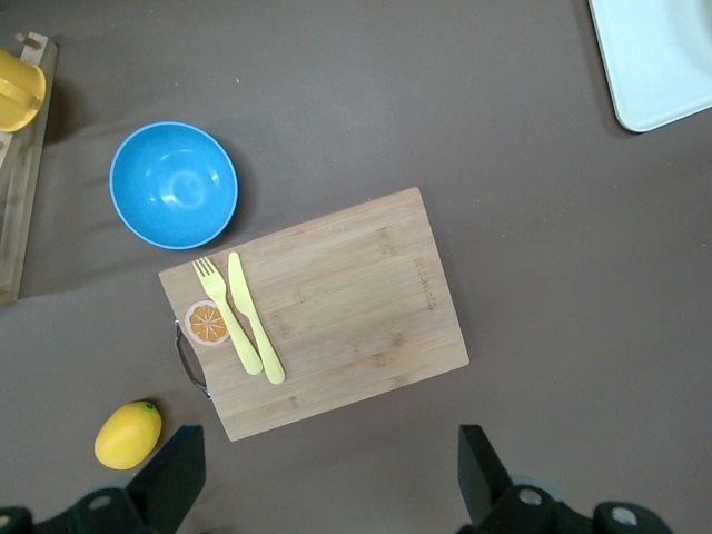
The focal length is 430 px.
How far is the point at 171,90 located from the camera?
493 mm

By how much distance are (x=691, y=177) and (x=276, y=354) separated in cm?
57.1

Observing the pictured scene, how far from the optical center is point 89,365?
1.782 ft

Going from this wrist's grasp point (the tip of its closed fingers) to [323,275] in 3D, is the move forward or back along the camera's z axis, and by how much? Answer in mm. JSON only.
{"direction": "forward", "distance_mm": 361}

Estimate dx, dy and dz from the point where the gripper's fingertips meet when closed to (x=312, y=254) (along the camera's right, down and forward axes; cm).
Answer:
(-4.7, -8.3, 35.6)

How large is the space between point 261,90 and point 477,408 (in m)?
0.488

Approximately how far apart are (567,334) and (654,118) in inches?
11.38

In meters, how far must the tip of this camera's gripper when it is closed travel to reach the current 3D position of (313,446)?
0.452

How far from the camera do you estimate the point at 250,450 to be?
57.4 centimetres

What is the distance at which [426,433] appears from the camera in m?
0.584

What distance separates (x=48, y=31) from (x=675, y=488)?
1003 mm

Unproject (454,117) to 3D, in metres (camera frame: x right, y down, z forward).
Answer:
(0.114, -0.185, 0.516)

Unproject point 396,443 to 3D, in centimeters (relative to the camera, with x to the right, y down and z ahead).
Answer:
(5.0, 23.3, 58.4)

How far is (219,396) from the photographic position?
544 millimetres

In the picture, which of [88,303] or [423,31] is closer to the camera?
[423,31]

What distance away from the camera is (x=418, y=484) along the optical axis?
596 mm

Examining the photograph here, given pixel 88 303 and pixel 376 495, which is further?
pixel 376 495

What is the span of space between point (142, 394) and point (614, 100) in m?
0.694

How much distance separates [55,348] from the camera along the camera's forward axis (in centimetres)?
53.7

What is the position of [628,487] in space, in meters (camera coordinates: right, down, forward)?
(0.387, 0.311, 0.616)

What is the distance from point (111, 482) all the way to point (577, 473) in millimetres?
643

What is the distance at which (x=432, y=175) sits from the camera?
52.6 cm

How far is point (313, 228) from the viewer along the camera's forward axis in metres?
0.516

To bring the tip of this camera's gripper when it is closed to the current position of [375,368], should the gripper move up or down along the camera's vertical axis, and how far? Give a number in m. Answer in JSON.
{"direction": "down", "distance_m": 0.062}

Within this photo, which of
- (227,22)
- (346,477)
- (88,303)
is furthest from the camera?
(346,477)

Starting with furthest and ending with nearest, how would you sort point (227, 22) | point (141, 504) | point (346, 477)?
point (346, 477) → point (227, 22) → point (141, 504)

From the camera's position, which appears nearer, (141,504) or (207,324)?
(141,504)
